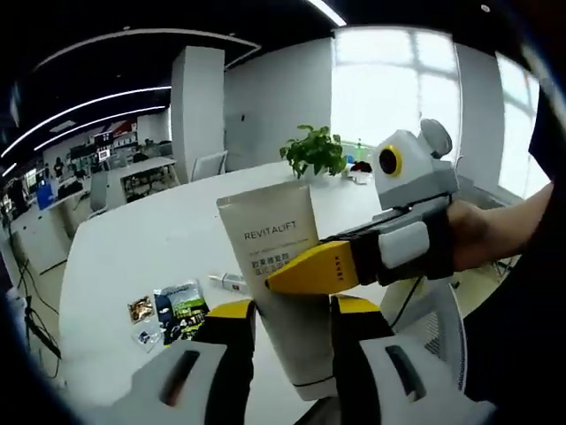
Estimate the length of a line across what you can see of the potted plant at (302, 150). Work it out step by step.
True size ≈ 37.7 cm
Endpoints: (279, 153), (342, 147)
Apparent size = √((342 - 279)² + (153 - 147)²) = 63 px
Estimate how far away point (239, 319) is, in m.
0.081
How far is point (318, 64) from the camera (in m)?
2.095
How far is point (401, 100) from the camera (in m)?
1.688
